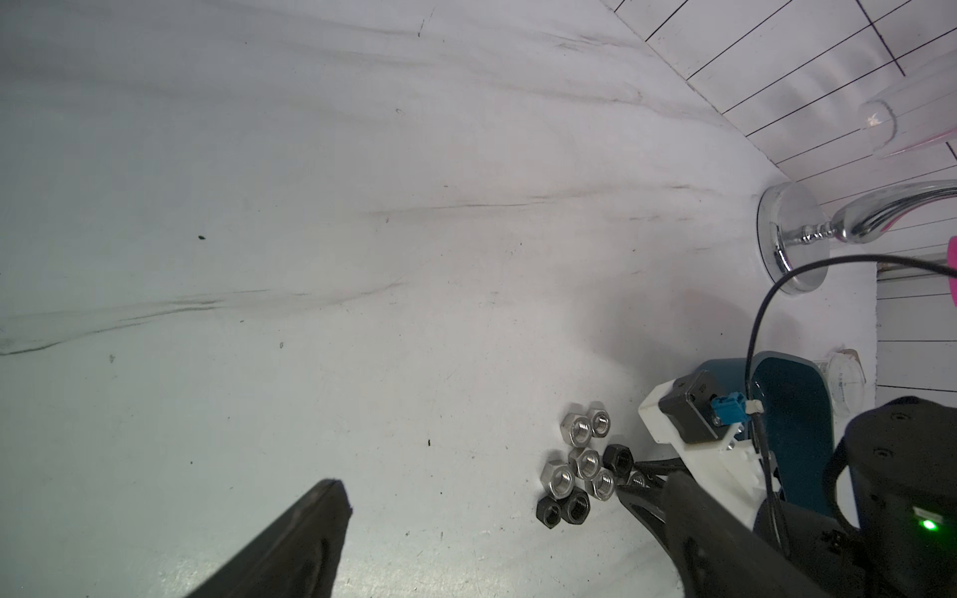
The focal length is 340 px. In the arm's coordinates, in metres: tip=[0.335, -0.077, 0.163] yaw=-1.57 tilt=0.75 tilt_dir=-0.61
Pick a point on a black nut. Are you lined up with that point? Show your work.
Black nut: pixel (546, 512)
Where the gripper would land, going straight down: (387, 406)
Gap right in the image ≈ 0.120 m
Gap up in the image ≈ -0.081 m
Image right, in the arm's axes = (cos(yaw), sin(yaw)) = (cos(-1.57), sin(-1.57)) = (0.001, -1.000)
Image up, in the arm's axes = (-sin(yaw), cos(yaw)) = (1.000, 0.001)
Move = gap right × image right + gap up × image up = 0.120 × (0.001, -1.000) + (-0.081) × (1.000, 0.001) = (-0.081, -0.120) m
Goal = tip + move = (0.335, -0.077) + (-0.081, -0.120) = (0.254, -0.197) m
Length of the move = √((-0.081)² + (-0.120)²) = 0.145 m
Lined up (within 0.02 m)? 0.145 ≥ 0.02, so no
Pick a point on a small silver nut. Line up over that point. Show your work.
Small silver nut: pixel (556, 474)
Where the gripper would land, going straight down: (387, 406)
Gap right in the image ≈ 0.129 m
Gap up in the image ≈ -0.056 m
Image right, in the arm's axes = (cos(yaw), sin(yaw)) = (cos(-1.57), sin(-1.57)) = (0.001, -1.000)
Image up, in the arm's axes = (-sin(yaw), cos(yaw)) = (1.000, 0.001)
Move = gap right × image right + gap up × image up = 0.129 × (0.001, -1.000) + (-0.056) × (1.000, 0.001) = (-0.056, -0.129) m
Goal = tip + move = (0.335, -0.077) + (-0.056, -0.129) = (0.279, -0.206) m
Length of the move = √((-0.056)² + (-0.129)²) = 0.141 m
Lined up already (within 0.02 m)? 0.141 ≥ 0.02, so no
